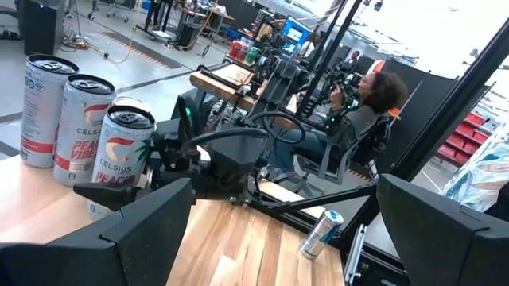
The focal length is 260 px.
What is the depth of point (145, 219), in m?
0.07
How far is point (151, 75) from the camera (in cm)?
351.8
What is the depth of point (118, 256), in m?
0.06
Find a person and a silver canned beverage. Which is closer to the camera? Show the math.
Person: pixel (366, 103), depth ~ 176.1 cm
Silver canned beverage: pixel (123, 151), depth ~ 31.1 cm
Depths: 31.1 < 176.1
Closer: silver canned beverage
